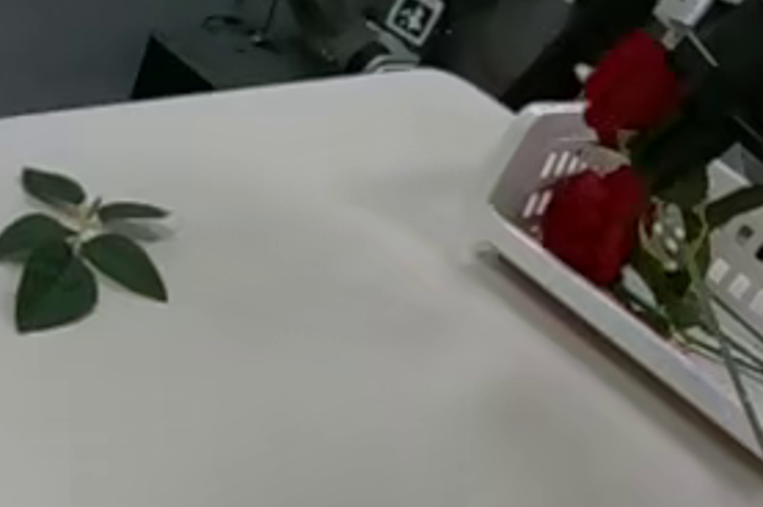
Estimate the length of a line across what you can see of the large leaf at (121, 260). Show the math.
True size ≈ 5.5 cm
Endpoints: (99, 238), (163, 303)
Size in the image = √((163 − 99)² + (303 − 238)²) = 91 px
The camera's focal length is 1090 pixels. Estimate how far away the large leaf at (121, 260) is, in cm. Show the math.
Depth = focal length × true size ÷ size in the image = 1090 × 5.5 ÷ 91 = 65.9 cm
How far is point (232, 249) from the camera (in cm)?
70.2
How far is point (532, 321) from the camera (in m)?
0.827
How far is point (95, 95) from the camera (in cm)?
249.6
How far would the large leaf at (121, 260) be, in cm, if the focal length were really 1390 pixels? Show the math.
Depth = focal length × true size ÷ size in the image = 1390 × 5.5 ÷ 91 = 84.0 cm
